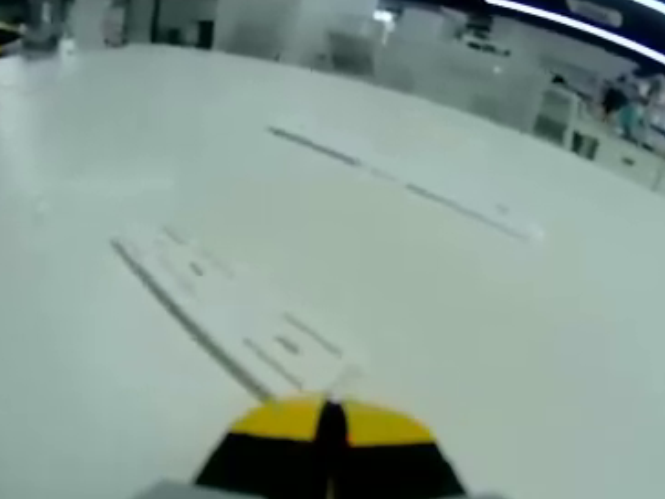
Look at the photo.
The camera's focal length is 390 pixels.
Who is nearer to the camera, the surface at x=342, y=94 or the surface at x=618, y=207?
the surface at x=618, y=207
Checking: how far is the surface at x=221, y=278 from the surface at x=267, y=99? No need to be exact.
about 43 cm
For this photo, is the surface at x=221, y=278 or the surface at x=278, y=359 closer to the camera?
the surface at x=278, y=359
